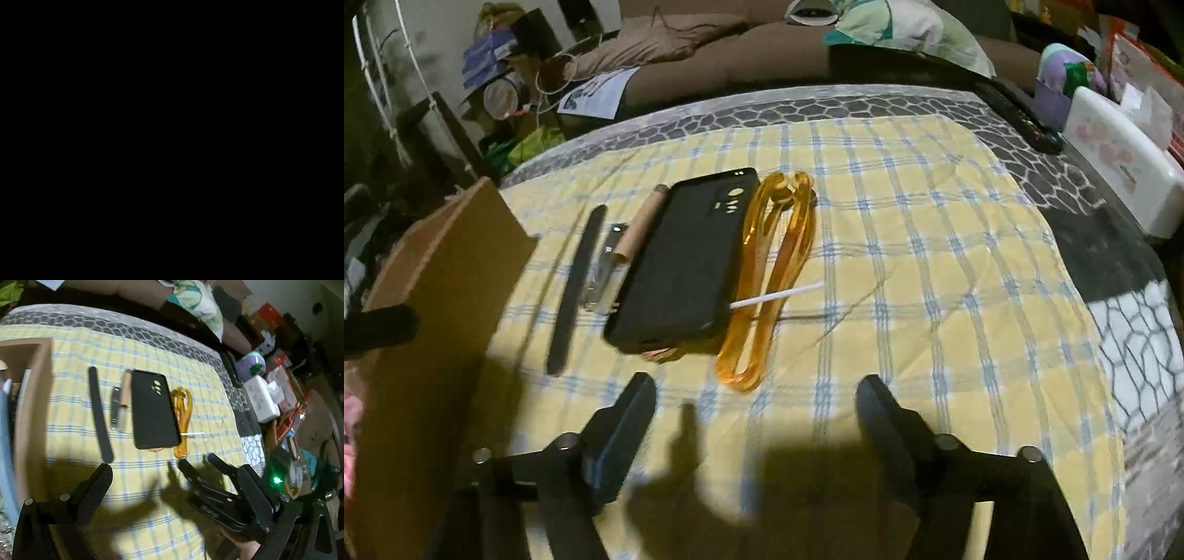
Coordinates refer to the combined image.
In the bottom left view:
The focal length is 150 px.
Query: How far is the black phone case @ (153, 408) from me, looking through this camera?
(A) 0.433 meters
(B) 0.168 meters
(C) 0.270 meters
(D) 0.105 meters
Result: (C)
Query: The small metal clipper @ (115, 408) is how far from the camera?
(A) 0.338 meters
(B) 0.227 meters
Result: (B)
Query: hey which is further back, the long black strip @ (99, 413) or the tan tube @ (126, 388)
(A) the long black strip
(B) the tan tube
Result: (B)
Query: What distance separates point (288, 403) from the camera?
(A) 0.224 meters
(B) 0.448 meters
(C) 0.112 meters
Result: (B)
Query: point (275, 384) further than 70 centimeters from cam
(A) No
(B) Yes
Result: (A)
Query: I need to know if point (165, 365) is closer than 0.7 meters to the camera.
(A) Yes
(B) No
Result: (A)
